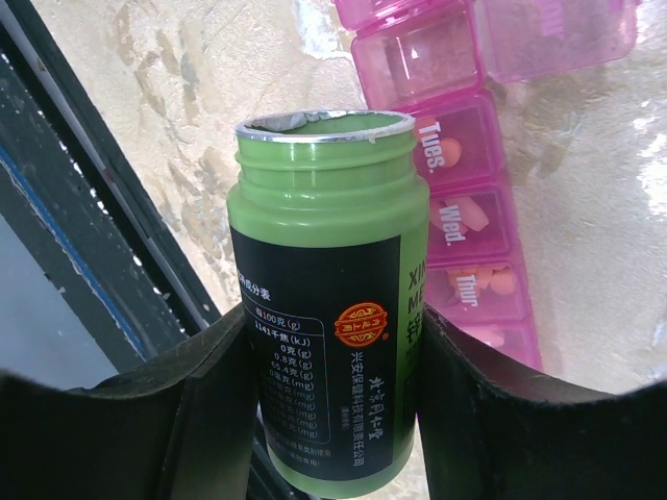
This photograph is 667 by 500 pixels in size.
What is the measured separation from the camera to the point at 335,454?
108mm

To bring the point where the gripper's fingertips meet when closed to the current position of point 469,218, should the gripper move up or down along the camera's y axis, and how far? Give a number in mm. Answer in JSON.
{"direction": "up", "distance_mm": 31}

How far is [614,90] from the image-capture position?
0.417 feet

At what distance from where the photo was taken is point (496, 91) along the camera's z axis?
0.14 m

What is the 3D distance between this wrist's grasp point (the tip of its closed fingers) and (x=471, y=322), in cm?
5.6

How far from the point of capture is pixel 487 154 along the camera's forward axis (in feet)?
0.43

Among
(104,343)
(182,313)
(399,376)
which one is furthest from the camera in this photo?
(104,343)

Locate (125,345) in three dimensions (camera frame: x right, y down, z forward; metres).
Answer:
(-0.173, 0.071, 0.325)

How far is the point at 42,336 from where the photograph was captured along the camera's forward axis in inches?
15.09

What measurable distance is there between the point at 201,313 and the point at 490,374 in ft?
0.78

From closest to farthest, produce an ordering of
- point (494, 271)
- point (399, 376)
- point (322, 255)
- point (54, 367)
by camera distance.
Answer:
point (322, 255) → point (399, 376) → point (494, 271) → point (54, 367)

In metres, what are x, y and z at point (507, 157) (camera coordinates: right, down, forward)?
(0.061, -0.036, 0.150)

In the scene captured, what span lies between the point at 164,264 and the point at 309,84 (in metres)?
0.17

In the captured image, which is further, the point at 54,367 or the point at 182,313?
the point at 54,367

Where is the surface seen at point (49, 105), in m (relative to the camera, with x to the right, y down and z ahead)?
(-0.172, -0.089, 0.239)

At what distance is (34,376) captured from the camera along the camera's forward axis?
0.44m

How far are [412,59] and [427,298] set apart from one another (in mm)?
91

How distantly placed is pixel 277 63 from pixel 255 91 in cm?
1.7

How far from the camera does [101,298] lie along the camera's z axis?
0.30 metres

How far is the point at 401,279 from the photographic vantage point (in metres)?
0.09

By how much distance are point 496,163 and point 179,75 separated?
150 mm

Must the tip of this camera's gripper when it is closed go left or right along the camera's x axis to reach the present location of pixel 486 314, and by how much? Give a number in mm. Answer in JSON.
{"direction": "right", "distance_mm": 58}

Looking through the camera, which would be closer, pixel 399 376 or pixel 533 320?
pixel 399 376

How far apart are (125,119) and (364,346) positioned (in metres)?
0.20

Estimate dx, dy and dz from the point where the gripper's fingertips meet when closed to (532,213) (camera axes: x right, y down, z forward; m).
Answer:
(0.074, -0.035, 0.007)

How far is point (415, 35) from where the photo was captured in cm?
14.1

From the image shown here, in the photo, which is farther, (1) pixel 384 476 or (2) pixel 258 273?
(1) pixel 384 476
